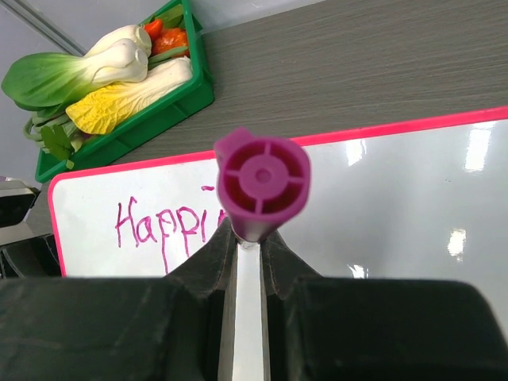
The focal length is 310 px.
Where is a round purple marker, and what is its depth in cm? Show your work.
Position in the image: (263, 182)
Edges: (218, 187), (309, 179)
Size in the image = √((309 − 218)² + (187 − 179)²) = 91 px
Physical size ≈ 1.6 cm
Distance = focal length × physical size / size in the image = 310 × 1.6 / 91 = 5.5 cm
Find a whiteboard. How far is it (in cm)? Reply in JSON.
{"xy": [409, 204], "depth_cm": 15.7}
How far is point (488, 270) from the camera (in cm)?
14.6
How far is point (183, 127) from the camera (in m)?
0.508
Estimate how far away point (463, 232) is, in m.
0.148
